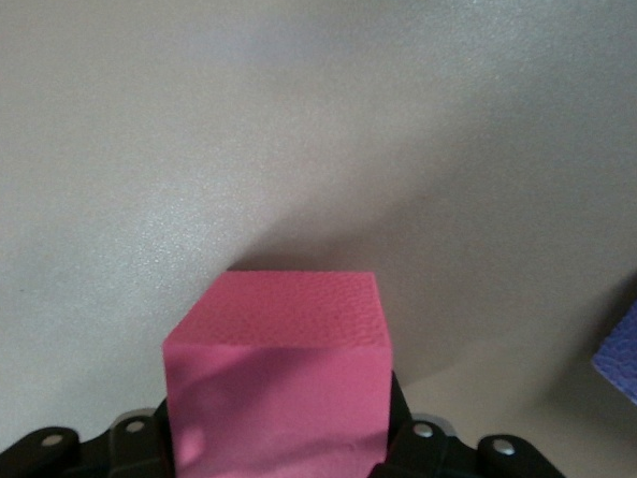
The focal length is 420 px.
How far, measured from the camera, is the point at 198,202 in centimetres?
16.0

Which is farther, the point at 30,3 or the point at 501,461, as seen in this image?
the point at 30,3

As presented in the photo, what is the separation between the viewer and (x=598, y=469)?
178 mm

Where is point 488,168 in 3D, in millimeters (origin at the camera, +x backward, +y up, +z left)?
(-149, 25, -61)

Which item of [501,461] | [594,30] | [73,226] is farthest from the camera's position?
[73,226]

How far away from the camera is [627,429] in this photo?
172mm

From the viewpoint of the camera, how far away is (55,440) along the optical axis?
10.3 centimetres

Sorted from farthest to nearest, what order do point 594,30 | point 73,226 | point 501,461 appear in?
point 73,226, point 594,30, point 501,461

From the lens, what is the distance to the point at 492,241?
156mm

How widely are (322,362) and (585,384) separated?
127 mm

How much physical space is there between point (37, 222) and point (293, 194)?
0.348 ft

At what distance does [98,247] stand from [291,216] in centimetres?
8.1

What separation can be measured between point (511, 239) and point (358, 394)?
0.087 metres

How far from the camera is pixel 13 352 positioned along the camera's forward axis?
18.4 cm

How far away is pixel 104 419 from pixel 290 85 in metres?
0.170

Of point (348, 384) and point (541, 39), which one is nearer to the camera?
point (348, 384)

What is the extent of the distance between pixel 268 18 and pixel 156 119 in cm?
5.4

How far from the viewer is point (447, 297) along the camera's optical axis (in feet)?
0.534

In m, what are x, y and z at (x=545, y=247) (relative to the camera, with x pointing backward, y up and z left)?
(-0.155, -0.003, -0.085)

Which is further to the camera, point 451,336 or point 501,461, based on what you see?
point 451,336

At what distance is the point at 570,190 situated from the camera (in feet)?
0.490

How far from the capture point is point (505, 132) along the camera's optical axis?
0.479ft

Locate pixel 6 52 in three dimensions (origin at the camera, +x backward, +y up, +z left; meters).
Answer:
(-0.151, 0.068, 0.114)
